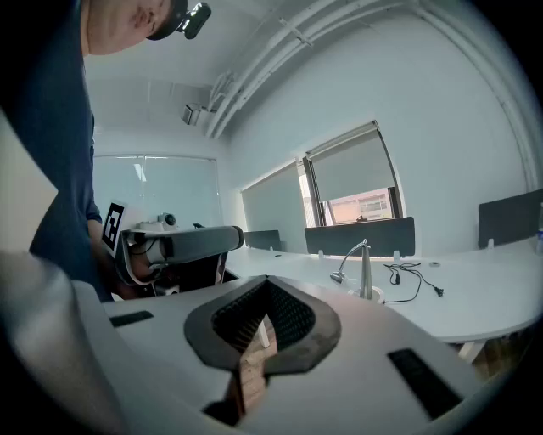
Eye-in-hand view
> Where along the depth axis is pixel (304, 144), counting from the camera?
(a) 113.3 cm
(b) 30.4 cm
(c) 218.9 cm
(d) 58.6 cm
a
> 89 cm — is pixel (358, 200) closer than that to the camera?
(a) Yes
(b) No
b
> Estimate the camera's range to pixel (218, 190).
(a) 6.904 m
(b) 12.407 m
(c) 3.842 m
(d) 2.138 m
d
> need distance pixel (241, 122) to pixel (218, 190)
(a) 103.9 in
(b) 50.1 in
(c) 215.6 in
b
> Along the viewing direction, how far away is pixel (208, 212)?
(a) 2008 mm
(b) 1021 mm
a
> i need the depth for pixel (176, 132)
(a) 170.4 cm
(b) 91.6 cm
a
